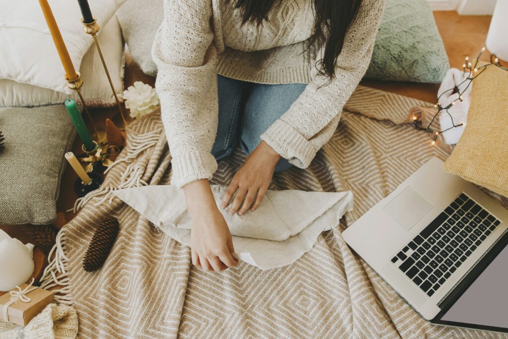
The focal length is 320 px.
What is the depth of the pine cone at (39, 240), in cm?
81.2
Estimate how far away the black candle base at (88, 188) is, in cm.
90.0
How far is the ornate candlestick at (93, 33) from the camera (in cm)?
78.6
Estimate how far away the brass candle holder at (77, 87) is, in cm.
81.7
